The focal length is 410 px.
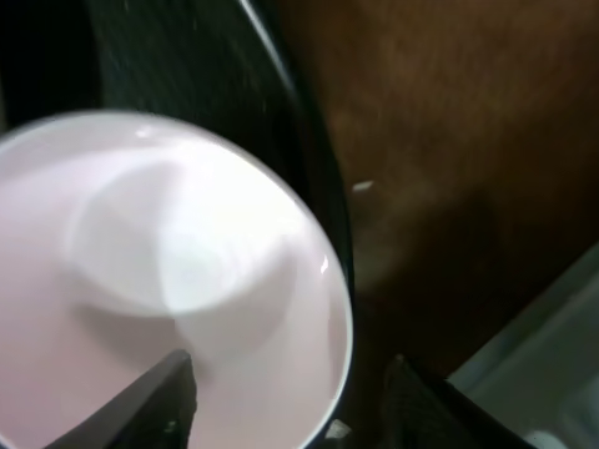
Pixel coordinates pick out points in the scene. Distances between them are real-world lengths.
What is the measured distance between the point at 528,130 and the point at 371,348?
0.342 feet

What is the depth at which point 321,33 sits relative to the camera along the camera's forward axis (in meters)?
0.140

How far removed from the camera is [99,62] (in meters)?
0.138

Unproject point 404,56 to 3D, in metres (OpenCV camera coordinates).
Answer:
(0.037, -0.059, 0.142)

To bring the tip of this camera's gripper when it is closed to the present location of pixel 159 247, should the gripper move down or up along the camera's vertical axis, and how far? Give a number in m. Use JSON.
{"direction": "up", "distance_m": 0.026}

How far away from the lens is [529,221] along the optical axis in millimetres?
157

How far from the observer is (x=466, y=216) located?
15.7 centimetres

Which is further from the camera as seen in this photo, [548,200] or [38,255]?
[548,200]

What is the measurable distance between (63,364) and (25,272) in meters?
0.038

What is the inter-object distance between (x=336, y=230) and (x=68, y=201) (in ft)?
0.305

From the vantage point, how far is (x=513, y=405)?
0.124 meters

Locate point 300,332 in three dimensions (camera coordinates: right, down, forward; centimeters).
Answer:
(0.0, 3.9, 14.8)

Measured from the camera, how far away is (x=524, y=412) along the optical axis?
0.393 feet

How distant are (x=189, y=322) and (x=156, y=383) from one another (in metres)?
0.093

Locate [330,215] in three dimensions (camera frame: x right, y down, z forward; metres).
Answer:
(0.011, -0.003, 0.150)

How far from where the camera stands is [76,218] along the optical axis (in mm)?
139

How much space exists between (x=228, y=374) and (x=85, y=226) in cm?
7.9

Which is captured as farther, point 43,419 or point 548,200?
point 548,200

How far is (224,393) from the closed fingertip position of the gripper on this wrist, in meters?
0.077

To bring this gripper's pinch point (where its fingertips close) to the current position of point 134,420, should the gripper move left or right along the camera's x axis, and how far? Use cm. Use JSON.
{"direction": "left", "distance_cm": 2.3}

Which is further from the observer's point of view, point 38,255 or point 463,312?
point 463,312

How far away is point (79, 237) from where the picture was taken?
0.144m

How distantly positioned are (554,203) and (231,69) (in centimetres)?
13.0

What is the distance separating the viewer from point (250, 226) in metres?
0.150

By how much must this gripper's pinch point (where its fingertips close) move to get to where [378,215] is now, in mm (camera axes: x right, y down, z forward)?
(33, -38, 62)
